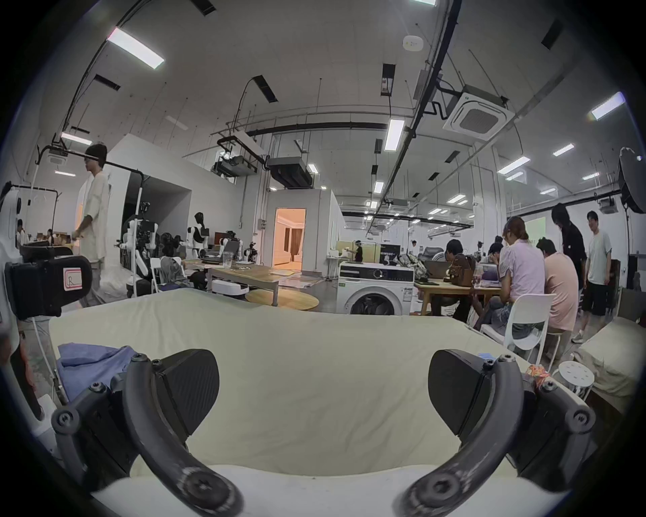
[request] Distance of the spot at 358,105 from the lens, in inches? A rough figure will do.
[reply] 157 inches
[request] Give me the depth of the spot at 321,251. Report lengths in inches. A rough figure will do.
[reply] 254 inches
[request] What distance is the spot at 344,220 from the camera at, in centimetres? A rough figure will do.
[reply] 803 centimetres
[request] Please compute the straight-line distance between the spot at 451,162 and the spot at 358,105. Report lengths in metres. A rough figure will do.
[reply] 4.91 metres
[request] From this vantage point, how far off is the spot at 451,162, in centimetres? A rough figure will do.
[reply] 616 centimetres
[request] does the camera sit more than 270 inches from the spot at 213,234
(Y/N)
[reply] N
